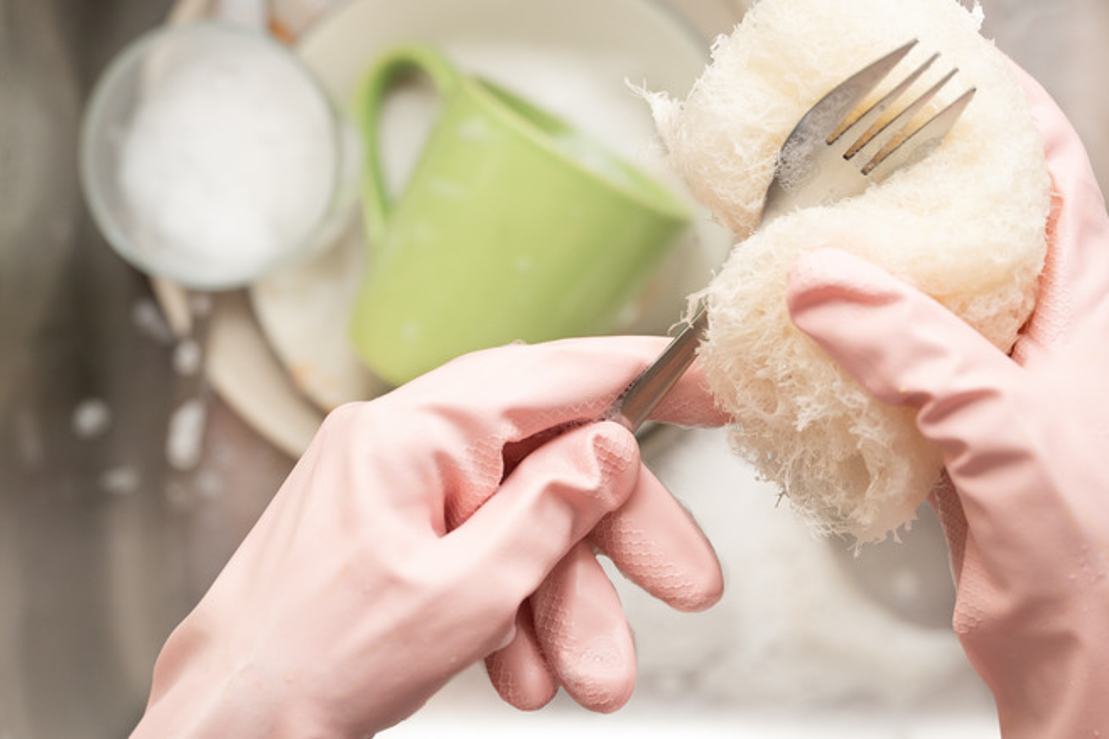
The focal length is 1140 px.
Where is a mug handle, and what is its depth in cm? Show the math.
Location: (373, 120)
Endpoints: (368, 243), (414, 46)
Size in pixels = √((414 − 368)² + (243 − 46)²) = 202 px
Actual size ≈ 7.3 cm
Distance = focal length × actual size / size in pixels = 1140 × 7.3 / 202 = 41.2 cm
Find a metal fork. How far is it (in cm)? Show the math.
Location: (821, 181)
Endpoints: (611, 417), (935, 56)
Size in pixels = √((935 − 611)² + (417 − 56)²) = 485 px
Actual size ≈ 11.5 cm
Distance = focal length × actual size / size in pixels = 1140 × 11.5 / 485 = 27.0 cm
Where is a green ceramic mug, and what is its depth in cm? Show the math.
Location: (497, 228)
Endpoints: (368, 235), (689, 215)
Size in pixels = √((689 − 368)² + (235 − 215)²) = 322 px
Actual size ≈ 10.5 cm
Distance = focal length × actual size / size in pixels = 1140 × 10.5 / 322 = 37.2 cm
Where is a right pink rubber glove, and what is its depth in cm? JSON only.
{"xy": [1047, 483], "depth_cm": 26.8}
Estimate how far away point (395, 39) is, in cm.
42.2
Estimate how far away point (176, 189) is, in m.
0.421
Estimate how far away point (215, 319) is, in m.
0.441
